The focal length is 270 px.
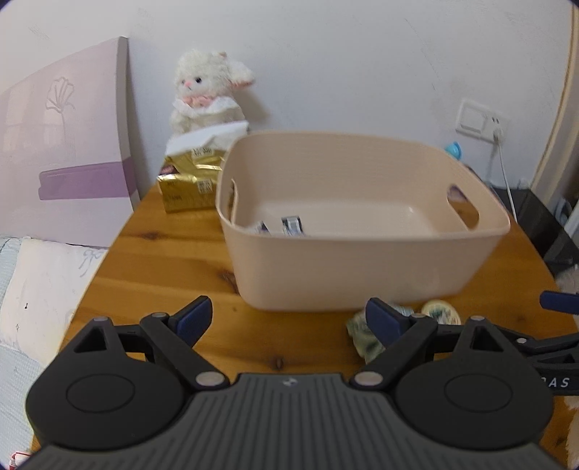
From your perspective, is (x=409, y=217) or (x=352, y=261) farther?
(x=409, y=217)

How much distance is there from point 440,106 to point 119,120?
0.752 meters

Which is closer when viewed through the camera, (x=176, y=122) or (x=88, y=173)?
(x=176, y=122)

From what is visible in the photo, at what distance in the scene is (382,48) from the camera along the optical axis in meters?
0.451

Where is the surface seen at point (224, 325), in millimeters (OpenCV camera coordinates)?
(-67, 92, 261)

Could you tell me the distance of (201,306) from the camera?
0.408 feet

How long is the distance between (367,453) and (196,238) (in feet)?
1.154

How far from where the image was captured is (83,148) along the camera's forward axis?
490 millimetres

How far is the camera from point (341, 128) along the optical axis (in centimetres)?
58.5

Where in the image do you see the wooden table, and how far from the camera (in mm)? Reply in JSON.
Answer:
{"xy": [173, 253], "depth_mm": 332}

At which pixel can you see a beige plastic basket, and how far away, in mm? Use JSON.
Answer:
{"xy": [362, 274], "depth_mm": 219}

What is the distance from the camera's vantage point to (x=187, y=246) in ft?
1.123

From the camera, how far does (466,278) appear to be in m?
0.259

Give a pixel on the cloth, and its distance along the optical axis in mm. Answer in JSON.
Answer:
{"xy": [362, 336], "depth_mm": 221}

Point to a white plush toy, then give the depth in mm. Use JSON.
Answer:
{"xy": [208, 94], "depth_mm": 430}

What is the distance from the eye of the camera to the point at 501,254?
1.173 ft

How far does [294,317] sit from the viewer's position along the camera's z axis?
0.898 ft

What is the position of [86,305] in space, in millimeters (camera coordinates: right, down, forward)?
(-252, 87, 255)

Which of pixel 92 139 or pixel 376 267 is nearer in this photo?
pixel 376 267

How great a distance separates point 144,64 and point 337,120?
1.560 ft

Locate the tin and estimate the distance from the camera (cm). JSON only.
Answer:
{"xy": [441, 312], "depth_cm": 25.4}

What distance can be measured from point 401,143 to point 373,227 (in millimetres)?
132
